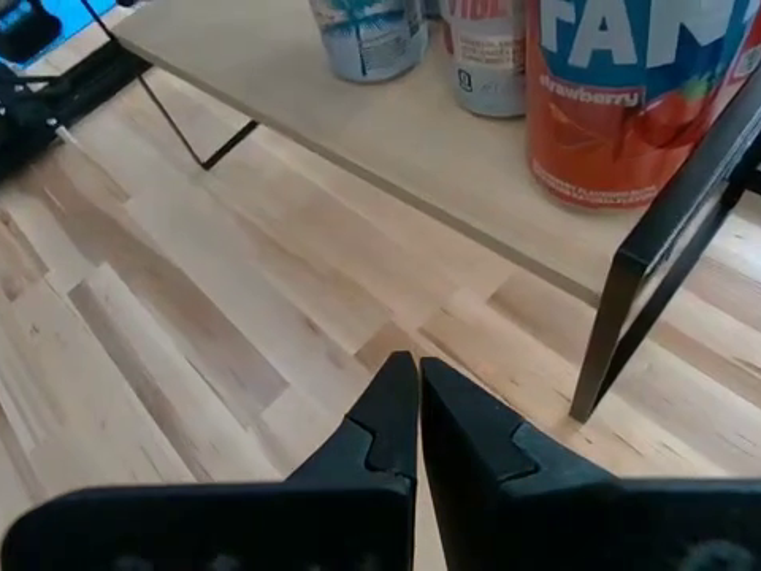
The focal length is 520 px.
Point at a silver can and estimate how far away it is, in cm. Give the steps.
Location: (374, 30)
Opposite edges: (322, 41), (427, 41)
Span in pixels = 427 - 322 = 105 px
Real span ≈ 5.5 cm
Distance from the camera = focal length * real span / span in pixels = 520 * 5.5 / 105 = 27.2 cm
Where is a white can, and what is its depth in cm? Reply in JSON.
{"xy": [484, 22], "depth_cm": 20.3}
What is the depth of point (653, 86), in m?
0.150
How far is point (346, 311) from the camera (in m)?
0.386
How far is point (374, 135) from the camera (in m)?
0.260
